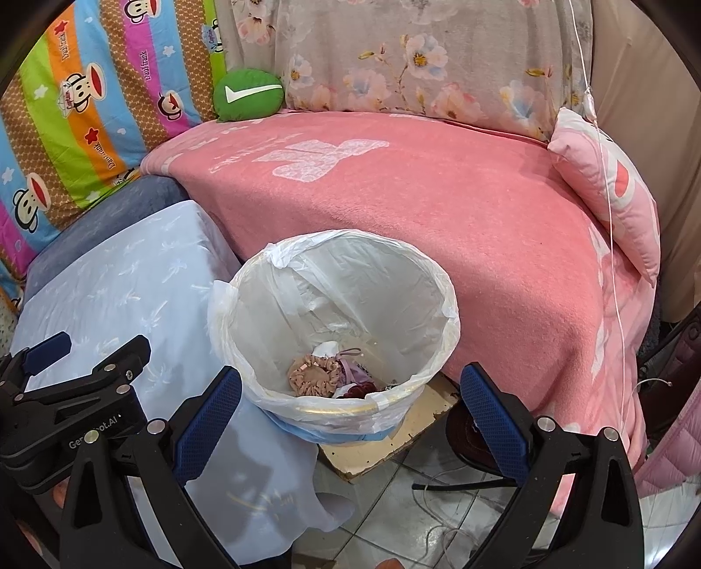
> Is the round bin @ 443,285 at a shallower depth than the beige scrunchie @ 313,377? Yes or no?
yes
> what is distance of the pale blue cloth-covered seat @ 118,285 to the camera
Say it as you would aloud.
thirty-three centimetres
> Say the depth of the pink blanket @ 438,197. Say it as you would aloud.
thirty-seven centimetres
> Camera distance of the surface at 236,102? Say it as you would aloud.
ninety-five centimetres
